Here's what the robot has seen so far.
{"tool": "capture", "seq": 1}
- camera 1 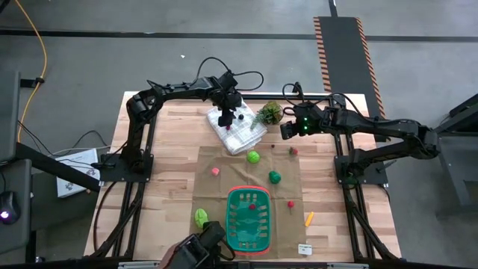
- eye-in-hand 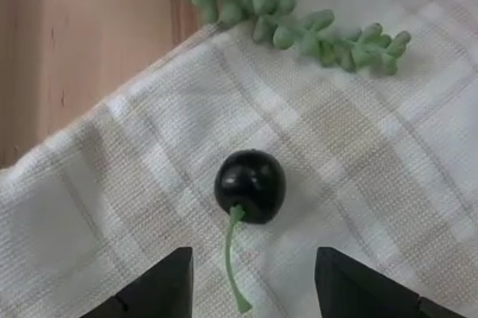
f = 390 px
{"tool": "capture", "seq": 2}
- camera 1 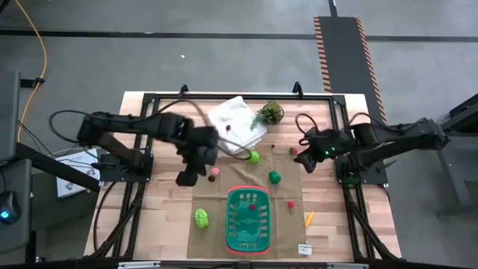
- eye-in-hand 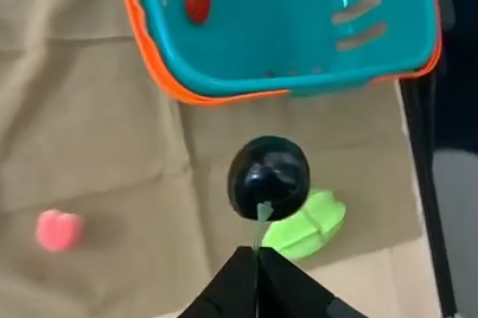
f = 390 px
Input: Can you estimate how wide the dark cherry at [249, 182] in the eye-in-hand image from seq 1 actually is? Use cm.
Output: Approx. 2.4 cm
